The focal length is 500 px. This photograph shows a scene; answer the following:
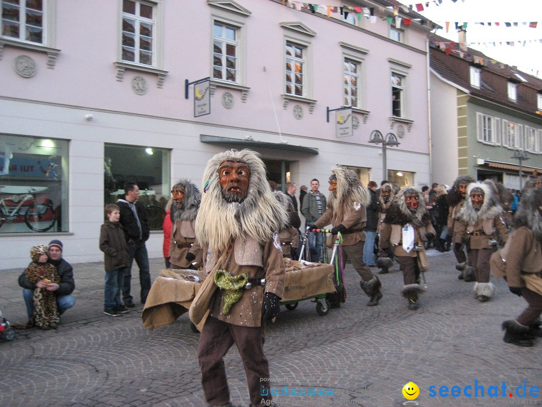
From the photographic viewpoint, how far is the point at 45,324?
20.4 feet

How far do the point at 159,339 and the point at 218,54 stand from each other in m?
10.4

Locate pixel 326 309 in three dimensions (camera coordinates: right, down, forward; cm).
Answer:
(76, 145, 686)

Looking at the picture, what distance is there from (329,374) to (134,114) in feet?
31.9

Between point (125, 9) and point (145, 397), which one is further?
point (125, 9)

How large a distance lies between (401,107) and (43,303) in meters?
17.3

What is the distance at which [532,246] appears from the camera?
4863mm

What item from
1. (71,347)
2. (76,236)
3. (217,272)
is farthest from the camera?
(76,236)

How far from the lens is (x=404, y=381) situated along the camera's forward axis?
14.0 ft

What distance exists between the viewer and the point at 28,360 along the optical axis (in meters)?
5.05

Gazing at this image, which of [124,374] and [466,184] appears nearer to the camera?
[124,374]

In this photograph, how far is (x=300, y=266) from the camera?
6637mm

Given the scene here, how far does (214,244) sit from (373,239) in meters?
8.22

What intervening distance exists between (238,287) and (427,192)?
15.7 metres

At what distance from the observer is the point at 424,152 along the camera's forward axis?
21453 mm

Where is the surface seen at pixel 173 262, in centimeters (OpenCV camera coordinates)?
(-134, 81, 684)

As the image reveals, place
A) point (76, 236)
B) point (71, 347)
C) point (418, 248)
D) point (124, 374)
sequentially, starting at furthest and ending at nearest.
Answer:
point (76, 236), point (418, 248), point (71, 347), point (124, 374)

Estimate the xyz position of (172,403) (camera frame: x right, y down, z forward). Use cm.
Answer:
(-76, 155, 387)

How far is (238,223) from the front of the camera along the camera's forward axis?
3.45 meters

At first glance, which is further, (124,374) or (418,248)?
(418,248)

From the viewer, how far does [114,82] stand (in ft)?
39.9

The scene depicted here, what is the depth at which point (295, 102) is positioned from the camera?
1620cm

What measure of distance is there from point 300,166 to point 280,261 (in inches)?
508
